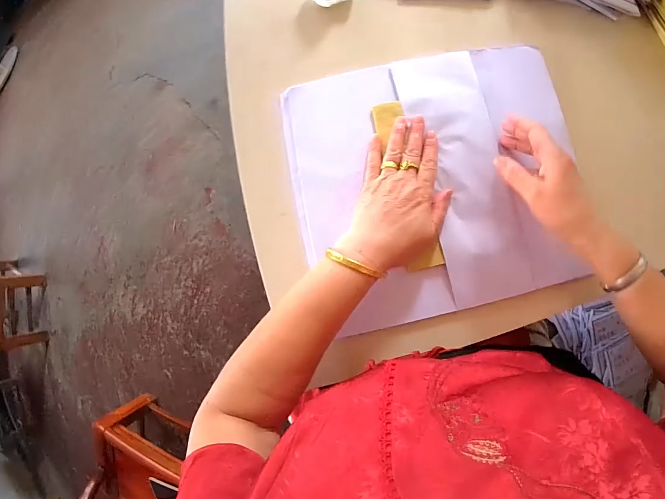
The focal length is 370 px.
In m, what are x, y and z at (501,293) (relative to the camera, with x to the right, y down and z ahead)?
(0.182, 0.049, 0.368)

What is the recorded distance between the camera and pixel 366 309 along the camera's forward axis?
39.4 cm

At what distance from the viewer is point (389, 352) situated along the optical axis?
0.394m

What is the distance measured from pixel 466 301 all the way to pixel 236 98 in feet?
1.240

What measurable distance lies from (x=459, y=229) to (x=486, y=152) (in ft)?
0.307

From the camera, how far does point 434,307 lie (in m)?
0.380

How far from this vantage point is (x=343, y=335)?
39.9cm

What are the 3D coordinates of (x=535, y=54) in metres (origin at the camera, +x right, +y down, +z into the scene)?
(0.238, -0.251, 0.362)

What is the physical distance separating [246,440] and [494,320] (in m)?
0.288

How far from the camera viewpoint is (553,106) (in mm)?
353

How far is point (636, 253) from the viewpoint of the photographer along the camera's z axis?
0.252 metres

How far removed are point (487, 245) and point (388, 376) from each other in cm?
18.5

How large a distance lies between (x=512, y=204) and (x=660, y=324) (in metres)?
0.208

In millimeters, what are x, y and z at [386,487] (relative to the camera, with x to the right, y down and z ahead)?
(24, 142, 186)

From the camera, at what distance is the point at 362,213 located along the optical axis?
36.4cm

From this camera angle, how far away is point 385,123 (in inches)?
15.54

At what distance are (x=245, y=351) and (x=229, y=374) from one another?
0.094ft

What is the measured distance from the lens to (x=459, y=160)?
0.374 metres
